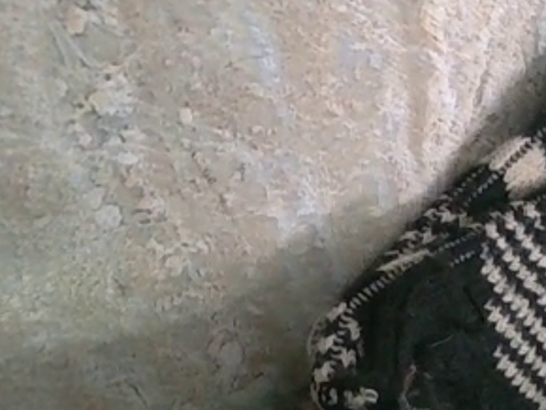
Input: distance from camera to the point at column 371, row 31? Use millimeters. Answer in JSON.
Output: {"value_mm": 102}
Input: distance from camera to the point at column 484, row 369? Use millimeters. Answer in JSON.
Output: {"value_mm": 110}
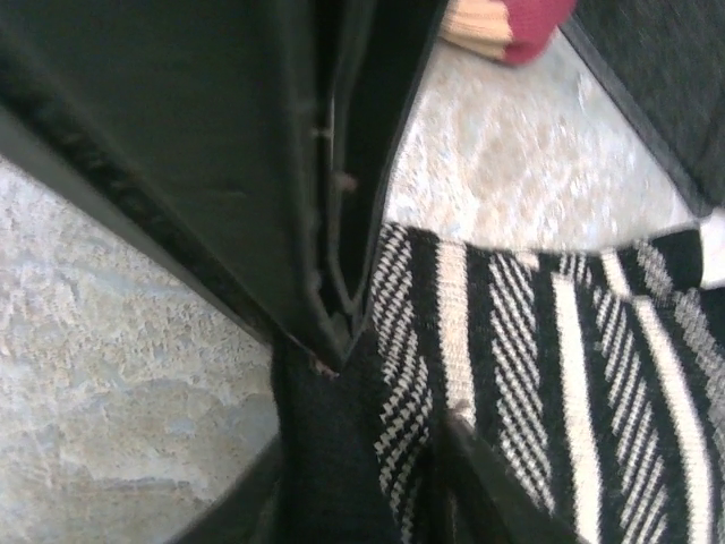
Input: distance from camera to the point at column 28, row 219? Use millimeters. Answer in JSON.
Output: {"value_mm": 92}
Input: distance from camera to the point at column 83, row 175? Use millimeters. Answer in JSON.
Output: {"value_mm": 42}
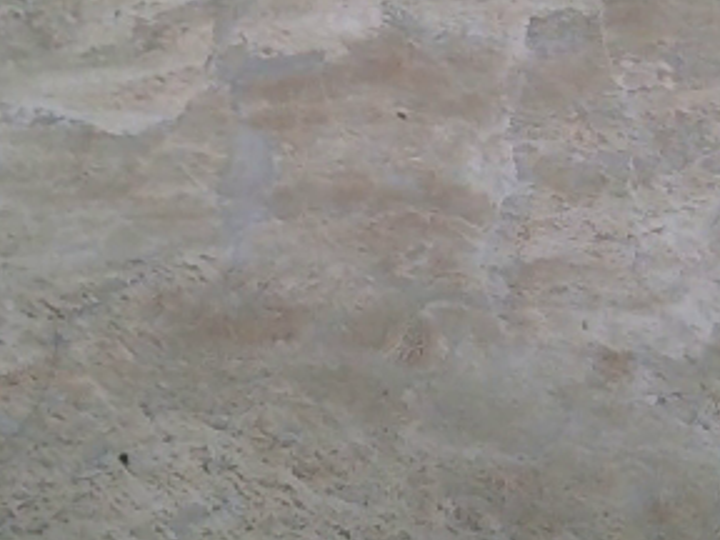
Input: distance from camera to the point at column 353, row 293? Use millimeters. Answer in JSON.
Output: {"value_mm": 179}
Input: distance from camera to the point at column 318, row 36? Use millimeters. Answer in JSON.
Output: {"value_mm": 225}
